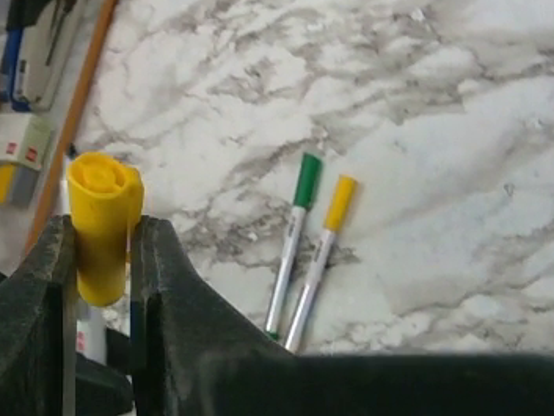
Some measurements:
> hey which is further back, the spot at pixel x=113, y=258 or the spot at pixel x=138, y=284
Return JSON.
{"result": "spot at pixel x=113, y=258"}
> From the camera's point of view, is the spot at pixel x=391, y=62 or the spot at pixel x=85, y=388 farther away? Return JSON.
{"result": "spot at pixel x=391, y=62"}
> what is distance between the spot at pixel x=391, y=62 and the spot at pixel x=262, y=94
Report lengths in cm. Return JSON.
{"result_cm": 11.1}
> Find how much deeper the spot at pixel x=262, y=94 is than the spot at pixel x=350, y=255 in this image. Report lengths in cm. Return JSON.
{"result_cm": 8.2}
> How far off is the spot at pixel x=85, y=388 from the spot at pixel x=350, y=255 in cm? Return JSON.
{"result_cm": 30.3}
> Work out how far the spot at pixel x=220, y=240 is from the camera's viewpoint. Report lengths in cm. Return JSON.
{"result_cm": 55.4}
